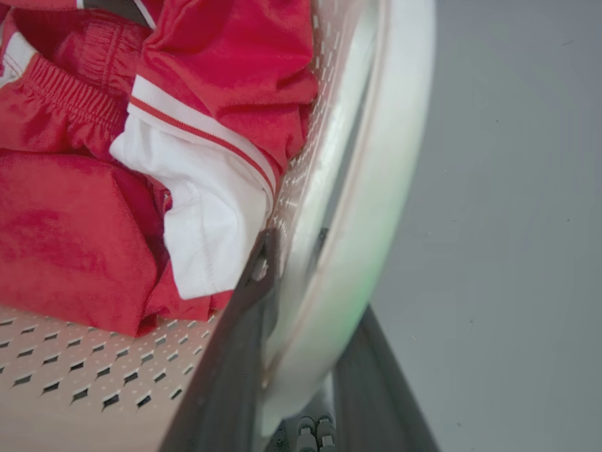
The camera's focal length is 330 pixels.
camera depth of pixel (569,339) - 42.6 cm
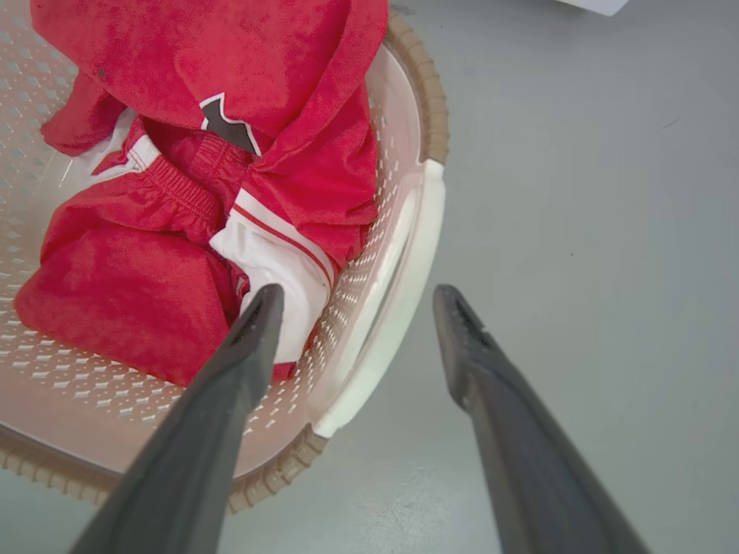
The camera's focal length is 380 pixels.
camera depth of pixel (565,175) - 34.1 cm
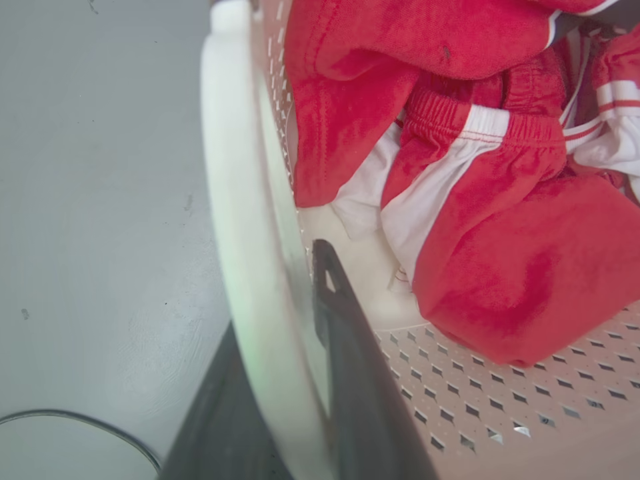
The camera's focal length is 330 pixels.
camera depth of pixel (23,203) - 37.9 cm
